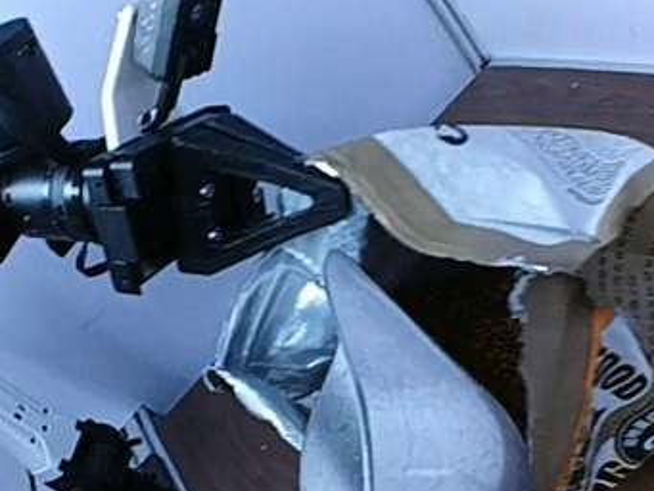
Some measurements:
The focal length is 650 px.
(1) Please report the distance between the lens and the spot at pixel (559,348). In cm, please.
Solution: about 22 centimetres
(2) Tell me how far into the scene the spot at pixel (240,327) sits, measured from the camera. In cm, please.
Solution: about 30 centimetres
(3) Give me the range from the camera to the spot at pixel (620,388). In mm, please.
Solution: about 285 millimetres
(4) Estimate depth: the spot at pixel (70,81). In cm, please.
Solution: about 72 centimetres
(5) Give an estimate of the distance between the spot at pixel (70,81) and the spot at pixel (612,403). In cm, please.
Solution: about 68 centimetres
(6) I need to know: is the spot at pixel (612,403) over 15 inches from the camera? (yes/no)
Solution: no
